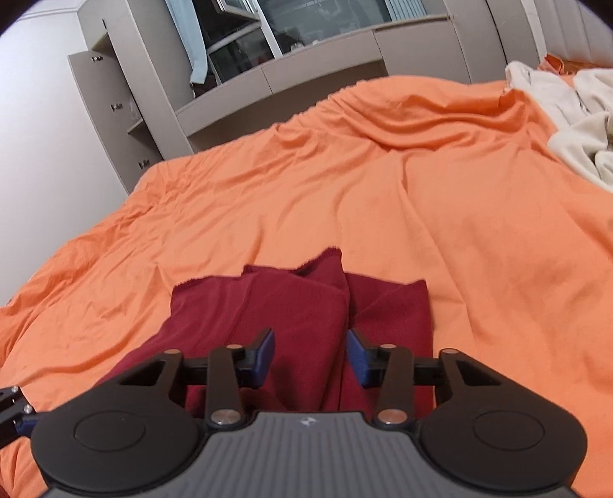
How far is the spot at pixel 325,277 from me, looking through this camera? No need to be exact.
I'd say 0.26 m.
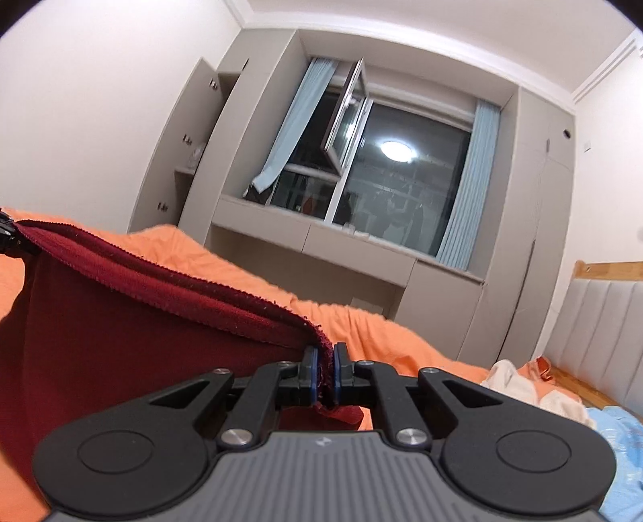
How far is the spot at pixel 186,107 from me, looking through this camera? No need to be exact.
I'd say 1.87 m.
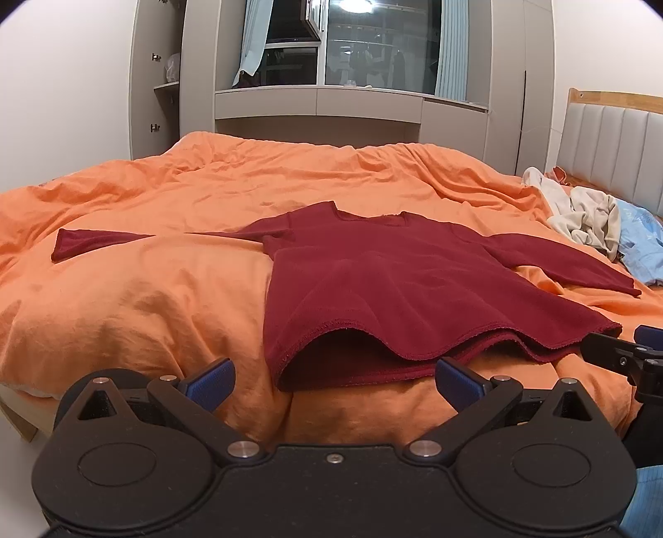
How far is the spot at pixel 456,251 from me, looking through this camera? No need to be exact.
I'd say 0.52 m.
